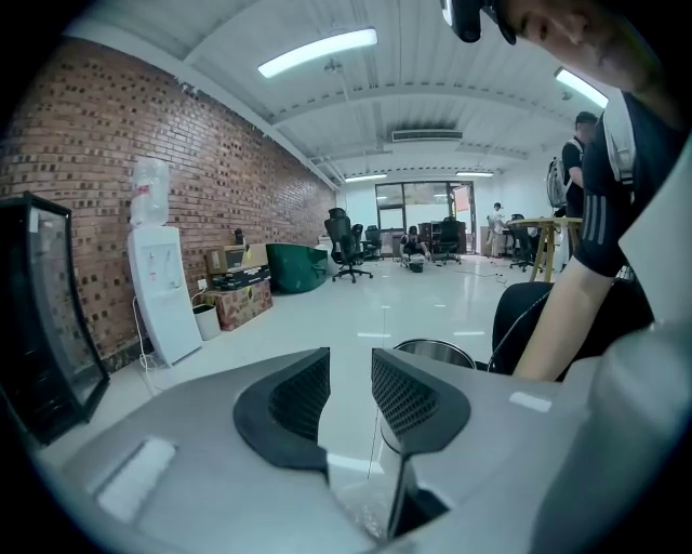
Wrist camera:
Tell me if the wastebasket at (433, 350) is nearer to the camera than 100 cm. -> Yep
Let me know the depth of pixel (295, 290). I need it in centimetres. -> The depth is 208.3 cm.
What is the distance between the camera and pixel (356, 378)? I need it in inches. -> Around 27.3 in.
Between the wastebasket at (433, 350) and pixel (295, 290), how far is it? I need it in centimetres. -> Roughly 188.7 cm.
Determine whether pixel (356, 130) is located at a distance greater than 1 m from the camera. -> Yep
